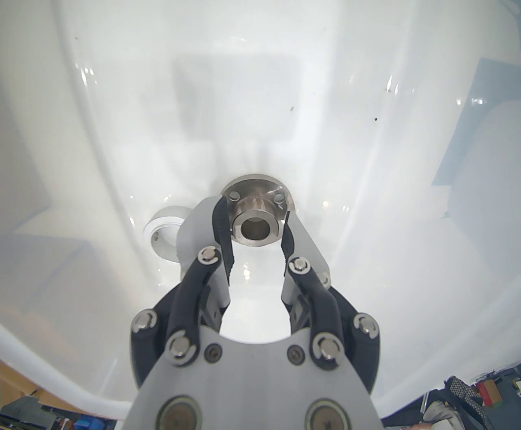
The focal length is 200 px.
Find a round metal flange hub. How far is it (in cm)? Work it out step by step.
Location: (259, 200)
Edge pixels: (252, 175), (268, 244)
Apparent size = √((268 - 252)² + (244 - 175)²) = 71 px
Real size ≈ 4.9 cm
Depth = focal length × real size / apparent size = 200 × 4.9 / 71 = 13.8 cm
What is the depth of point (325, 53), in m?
0.09
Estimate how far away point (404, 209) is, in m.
0.14
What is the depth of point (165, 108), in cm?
10.7
